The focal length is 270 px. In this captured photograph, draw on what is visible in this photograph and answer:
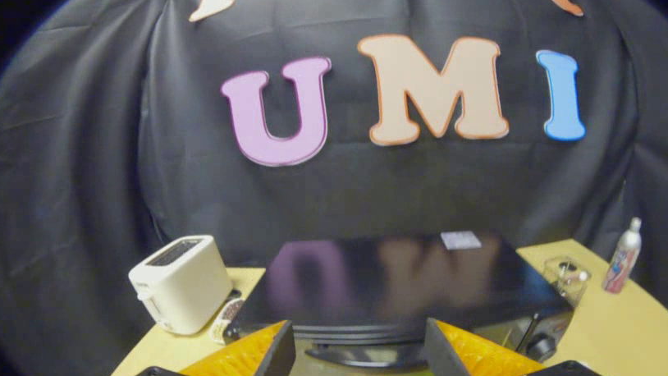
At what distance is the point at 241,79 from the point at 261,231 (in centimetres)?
48.2

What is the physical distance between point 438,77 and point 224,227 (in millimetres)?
733

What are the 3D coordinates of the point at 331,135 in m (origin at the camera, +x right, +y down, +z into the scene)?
(-0.009, -0.145, 0.639)

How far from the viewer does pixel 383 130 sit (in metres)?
0.621

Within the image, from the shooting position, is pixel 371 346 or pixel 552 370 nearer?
pixel 552 370

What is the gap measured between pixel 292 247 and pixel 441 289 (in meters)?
0.216

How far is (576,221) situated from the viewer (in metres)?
0.588

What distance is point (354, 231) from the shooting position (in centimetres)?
68.7

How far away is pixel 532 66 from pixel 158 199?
1207 millimetres

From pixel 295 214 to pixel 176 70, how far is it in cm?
65.9

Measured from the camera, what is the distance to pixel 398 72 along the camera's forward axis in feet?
1.907

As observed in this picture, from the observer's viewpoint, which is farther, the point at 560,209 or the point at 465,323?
the point at 560,209

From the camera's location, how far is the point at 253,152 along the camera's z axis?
26.51 inches

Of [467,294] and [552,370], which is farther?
[467,294]

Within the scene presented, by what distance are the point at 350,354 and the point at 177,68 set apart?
36.36 inches

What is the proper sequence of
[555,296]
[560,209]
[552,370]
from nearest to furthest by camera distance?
[552,370] → [555,296] → [560,209]

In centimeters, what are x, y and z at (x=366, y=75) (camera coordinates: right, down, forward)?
(6.9, -31.1, 59.3)

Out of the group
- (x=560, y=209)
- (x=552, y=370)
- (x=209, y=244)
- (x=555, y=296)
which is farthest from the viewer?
(x=560, y=209)

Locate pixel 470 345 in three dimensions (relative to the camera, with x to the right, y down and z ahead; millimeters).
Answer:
(61, 81, 90)

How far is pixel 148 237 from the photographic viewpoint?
0.740 m

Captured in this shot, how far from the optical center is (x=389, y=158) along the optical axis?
636 mm

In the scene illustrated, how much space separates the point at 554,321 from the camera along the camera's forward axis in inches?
5.68

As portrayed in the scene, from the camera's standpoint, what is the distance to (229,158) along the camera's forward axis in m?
0.687
